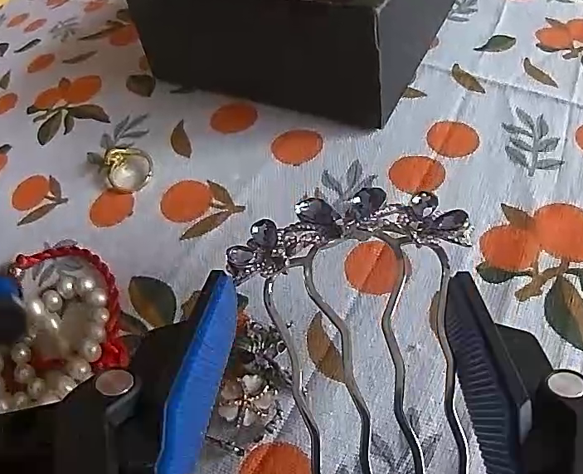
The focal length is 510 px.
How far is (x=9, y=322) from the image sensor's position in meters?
0.143

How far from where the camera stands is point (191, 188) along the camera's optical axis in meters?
0.199

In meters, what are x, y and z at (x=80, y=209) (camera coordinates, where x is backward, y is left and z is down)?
(-0.202, 0.089, -0.009)

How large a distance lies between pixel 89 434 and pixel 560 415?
0.075 meters

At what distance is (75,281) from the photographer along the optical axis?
17.9cm

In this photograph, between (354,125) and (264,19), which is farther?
(354,125)

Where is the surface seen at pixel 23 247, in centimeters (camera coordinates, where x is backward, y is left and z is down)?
(-19.4, 11.3, 0.8)

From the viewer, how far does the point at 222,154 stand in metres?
0.208

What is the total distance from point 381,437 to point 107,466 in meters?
0.085

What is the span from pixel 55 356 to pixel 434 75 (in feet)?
0.637

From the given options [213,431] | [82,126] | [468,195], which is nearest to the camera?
[213,431]

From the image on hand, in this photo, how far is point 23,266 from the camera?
0.187m

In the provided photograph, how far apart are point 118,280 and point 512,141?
0.160m

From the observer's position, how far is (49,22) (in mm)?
328

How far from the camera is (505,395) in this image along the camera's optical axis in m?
0.078

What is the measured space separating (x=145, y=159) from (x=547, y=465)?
0.624ft

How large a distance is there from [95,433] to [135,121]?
0.186 metres

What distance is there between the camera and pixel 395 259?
16.5cm

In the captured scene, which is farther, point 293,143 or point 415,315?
point 293,143

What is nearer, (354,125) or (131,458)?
(131,458)

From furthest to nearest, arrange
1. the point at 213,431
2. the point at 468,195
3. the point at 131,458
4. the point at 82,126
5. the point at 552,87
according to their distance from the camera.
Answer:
the point at 82,126, the point at 552,87, the point at 468,195, the point at 213,431, the point at 131,458

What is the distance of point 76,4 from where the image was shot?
0.338 m

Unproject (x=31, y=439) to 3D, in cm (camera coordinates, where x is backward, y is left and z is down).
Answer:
(-7.5, 4.4, 3.6)
